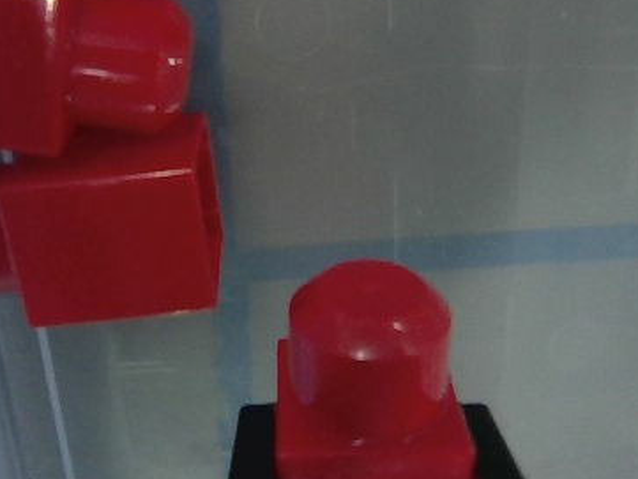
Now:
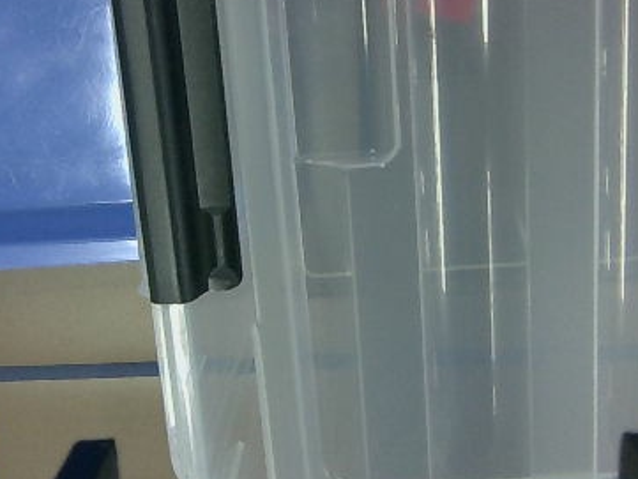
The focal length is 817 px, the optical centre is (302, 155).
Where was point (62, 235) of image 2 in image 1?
out of view
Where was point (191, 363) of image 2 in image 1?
out of view
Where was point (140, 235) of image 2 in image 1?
out of view
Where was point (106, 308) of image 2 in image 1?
out of view
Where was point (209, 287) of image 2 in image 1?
out of view
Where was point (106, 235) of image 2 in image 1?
out of view
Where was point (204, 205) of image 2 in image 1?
out of view
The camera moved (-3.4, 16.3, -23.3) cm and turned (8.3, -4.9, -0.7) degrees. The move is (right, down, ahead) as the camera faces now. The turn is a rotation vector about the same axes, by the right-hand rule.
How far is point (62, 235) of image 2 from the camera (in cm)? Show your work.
Match in image 1: out of view, so can't triangulate
Depth by eye ≈ 45.0 cm
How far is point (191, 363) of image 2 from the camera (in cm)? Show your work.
Match in image 1: out of view, so can't triangulate
Depth by eye ≈ 30.5 cm
